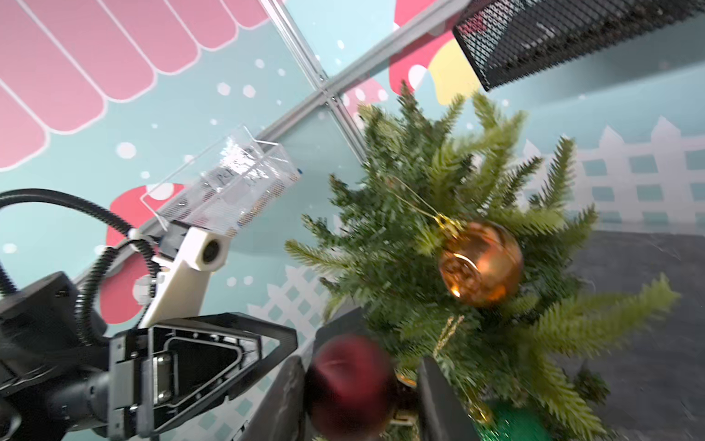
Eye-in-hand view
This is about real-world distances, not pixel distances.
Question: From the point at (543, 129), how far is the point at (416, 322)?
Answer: 448 mm

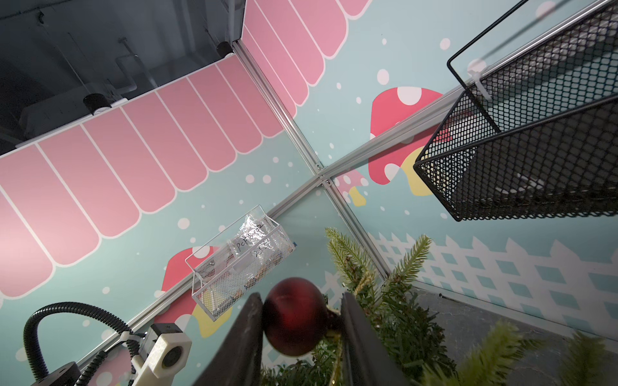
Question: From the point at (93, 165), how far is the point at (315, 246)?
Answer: 685 mm

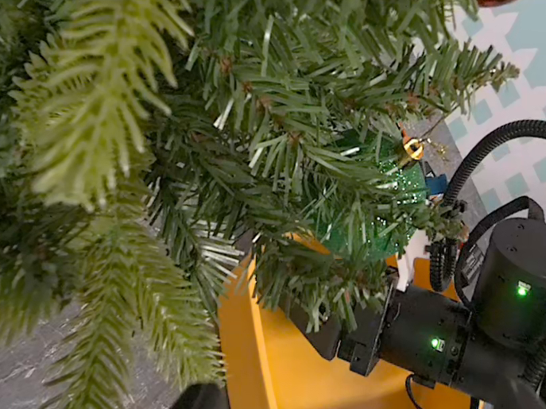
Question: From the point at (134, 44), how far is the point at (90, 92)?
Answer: 11 mm

